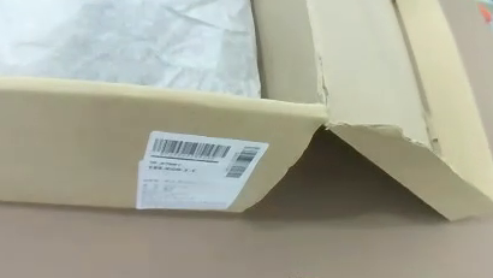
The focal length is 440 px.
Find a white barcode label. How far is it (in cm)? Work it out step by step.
Pixel: (188, 171)
Opposite edges: (138, 169), (247, 178)
Apparent size = √((247 − 138)² + (178 − 169)²) = 109 px
Real size ≈ 5.0 cm
Distance = focal length × real size / apparent size = 440 × 5.0 / 109 = 20.2 cm
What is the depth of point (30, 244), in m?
0.217
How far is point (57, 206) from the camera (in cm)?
23.0
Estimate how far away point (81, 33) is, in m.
0.182
